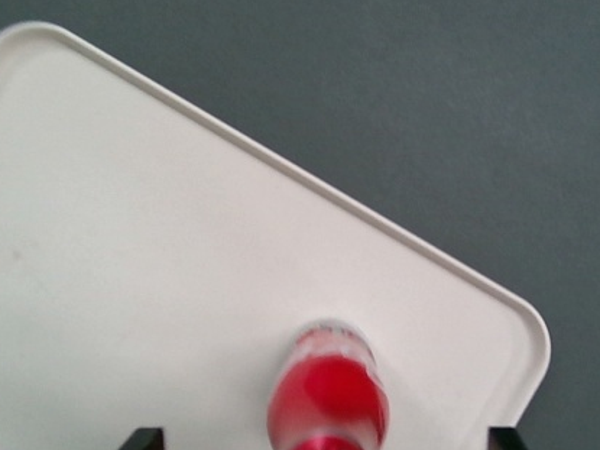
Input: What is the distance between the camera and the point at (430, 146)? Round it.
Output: Approximately 0.34 m.
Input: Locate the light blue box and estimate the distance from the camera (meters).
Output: No light blue box in view, so I can't say.
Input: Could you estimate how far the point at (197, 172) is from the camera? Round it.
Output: Depth: 0.34 m.
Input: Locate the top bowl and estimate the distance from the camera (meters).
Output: I can't see the top bowl here.
